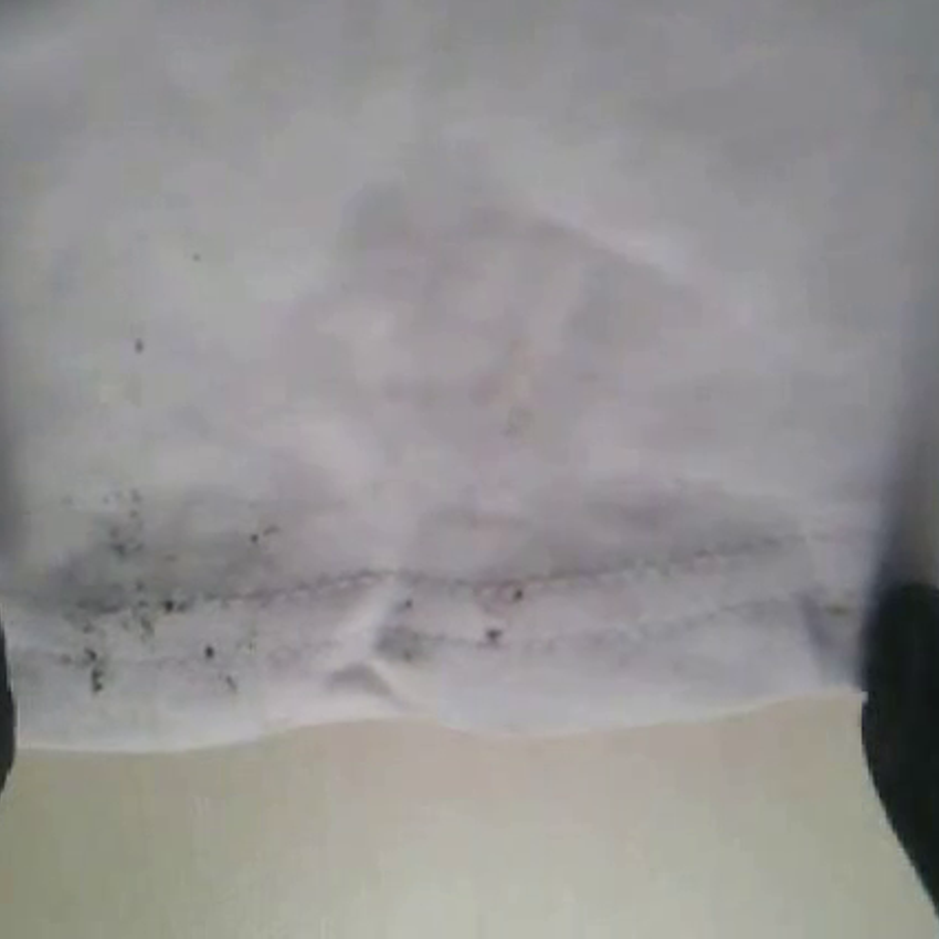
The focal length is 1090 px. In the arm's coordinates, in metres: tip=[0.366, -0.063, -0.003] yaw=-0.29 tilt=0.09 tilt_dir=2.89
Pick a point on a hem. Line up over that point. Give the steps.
Hem: at (438, 630)
Spot straight below the gripper: (453, 625)
Gap right in the image ≈ -0.002 m
Gap up in the image ≈ -0.001 m
Image right, in the arm's axes = (cos(yaw), sin(yaw)) = (cos(-0.29), sin(-0.29)) = (0.958, -0.286)
Image up, in the arm's axes = (-sin(yaw), cos(yaw)) = (0.286, 0.958)
Move = gap right · image right + gap up · image up = -0.002 · (0.958, -0.286) + (-0.001) · (0.286, 0.958) = (-0.002, 0.000) m
Target = tip + move = (0.366, -0.063) + (-0.002, 0.000) = (0.364, -0.063) m
Length of the move = √((-0.002)² + 0.000²) = 0.002 m
Already lined up (within 0.02 m)? 0.002 < 0.02, so yes
